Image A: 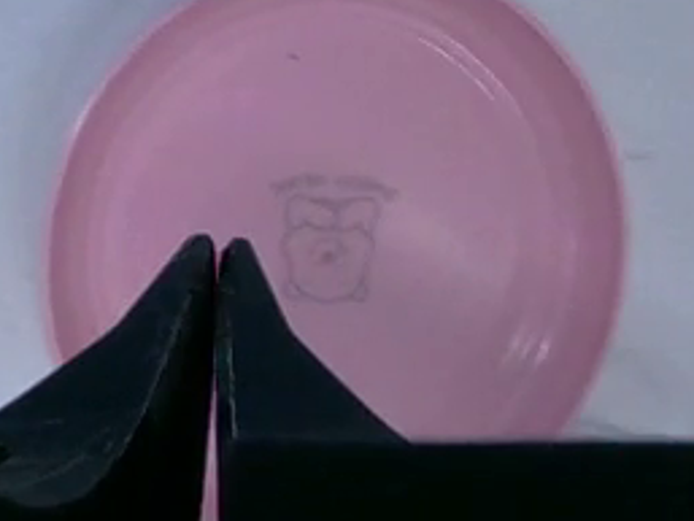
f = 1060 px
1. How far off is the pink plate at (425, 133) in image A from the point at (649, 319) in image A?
About 11.8 cm
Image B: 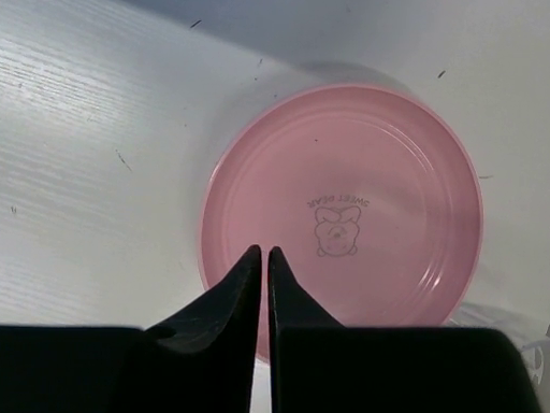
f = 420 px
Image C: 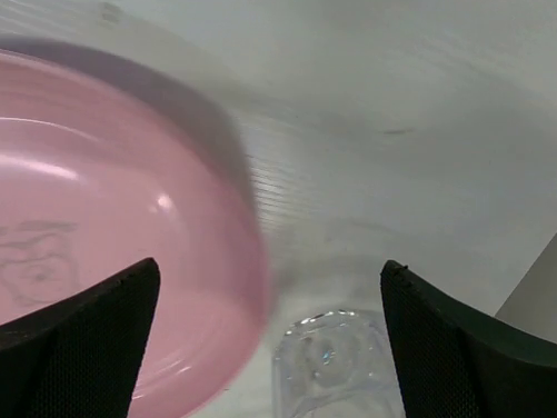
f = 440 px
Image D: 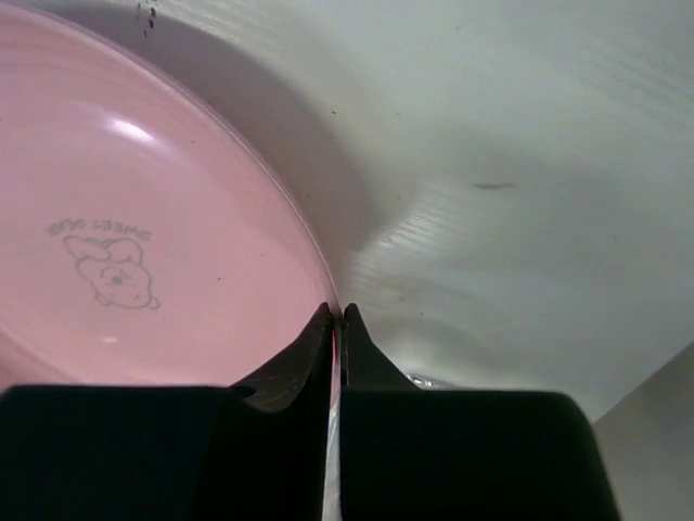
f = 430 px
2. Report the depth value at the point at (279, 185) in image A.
About 35.2 cm
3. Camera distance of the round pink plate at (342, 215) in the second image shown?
About 29.7 cm
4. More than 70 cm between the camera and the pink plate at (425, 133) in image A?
No
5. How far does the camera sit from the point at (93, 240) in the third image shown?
About 18.9 cm
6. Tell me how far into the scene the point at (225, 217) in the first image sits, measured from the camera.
About 34.8 cm
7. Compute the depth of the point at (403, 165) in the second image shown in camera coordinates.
About 30.0 cm
